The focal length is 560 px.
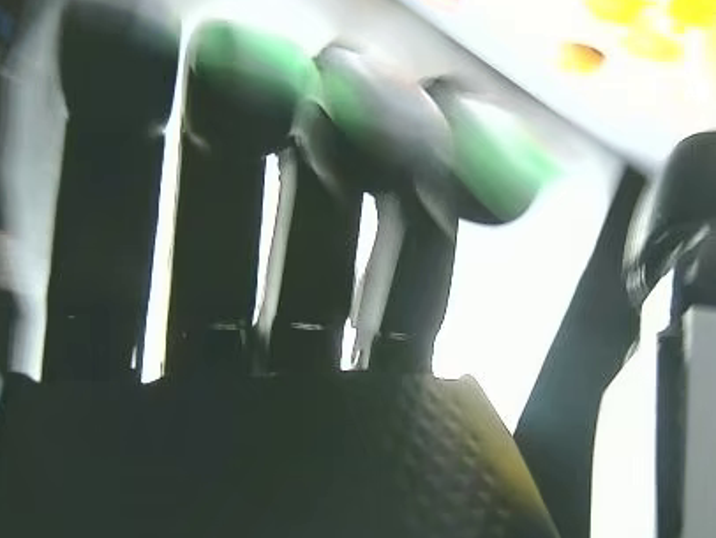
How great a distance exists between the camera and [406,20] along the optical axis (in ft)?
1.632

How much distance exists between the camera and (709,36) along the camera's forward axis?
0.959 ft

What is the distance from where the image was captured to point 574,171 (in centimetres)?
66.7

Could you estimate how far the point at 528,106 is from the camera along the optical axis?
1.978 feet

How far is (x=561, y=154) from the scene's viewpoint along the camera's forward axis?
25.49 inches
